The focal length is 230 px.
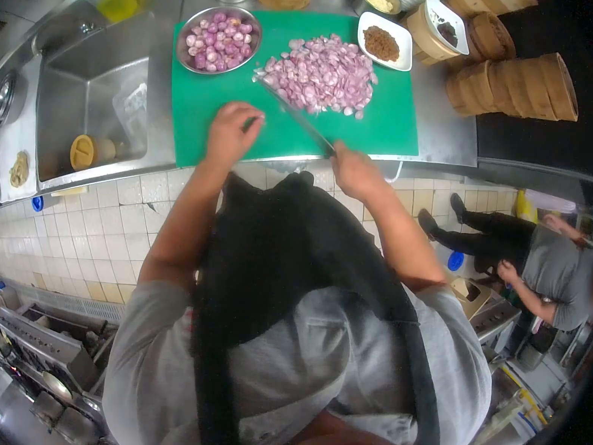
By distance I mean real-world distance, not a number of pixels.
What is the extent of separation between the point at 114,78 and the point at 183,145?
662 millimetres

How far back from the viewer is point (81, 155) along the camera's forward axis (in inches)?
21.07

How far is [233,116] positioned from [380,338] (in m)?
0.40

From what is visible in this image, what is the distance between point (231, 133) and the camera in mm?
380

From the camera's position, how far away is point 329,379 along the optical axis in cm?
14.0

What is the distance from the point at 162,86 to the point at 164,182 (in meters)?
0.96

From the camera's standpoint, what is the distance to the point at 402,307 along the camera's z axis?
0.646ft

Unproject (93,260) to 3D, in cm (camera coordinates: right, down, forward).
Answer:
(-159.9, 31.3, 128.9)

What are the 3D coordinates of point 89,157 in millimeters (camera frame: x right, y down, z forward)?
(-729, -234, 549)

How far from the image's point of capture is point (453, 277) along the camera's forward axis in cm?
147.2

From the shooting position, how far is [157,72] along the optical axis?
0.40 m

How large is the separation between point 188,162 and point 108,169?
0.853ft

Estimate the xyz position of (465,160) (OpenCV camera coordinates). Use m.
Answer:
(0.559, -0.196, 0.587)

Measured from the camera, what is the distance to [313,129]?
16.96 inches

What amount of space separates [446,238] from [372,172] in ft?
5.71

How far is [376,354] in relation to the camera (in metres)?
0.16

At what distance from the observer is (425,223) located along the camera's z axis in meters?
1.59

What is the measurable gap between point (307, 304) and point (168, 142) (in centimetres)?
47.6
